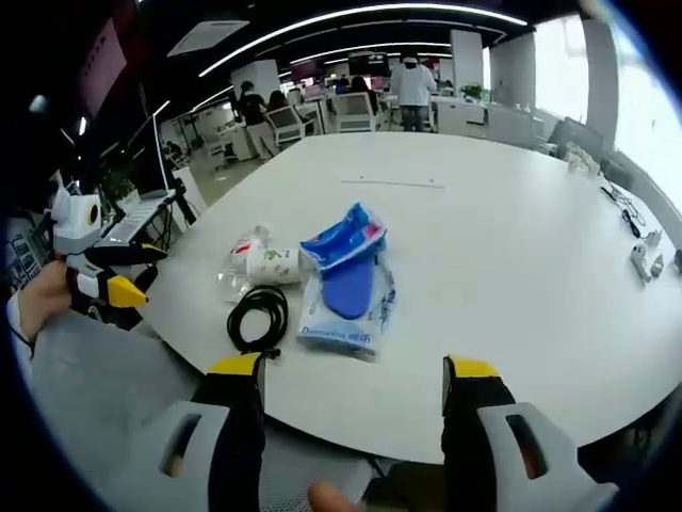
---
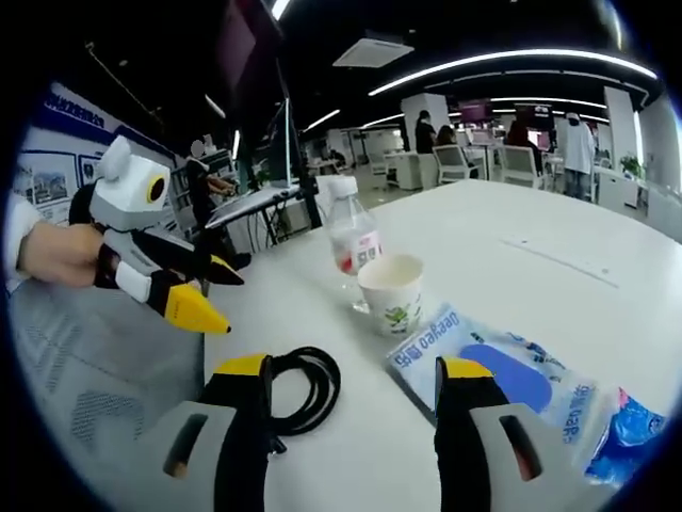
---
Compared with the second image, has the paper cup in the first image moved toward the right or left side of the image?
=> Left
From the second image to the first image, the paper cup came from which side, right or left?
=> Right
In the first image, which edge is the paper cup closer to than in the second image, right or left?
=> Left
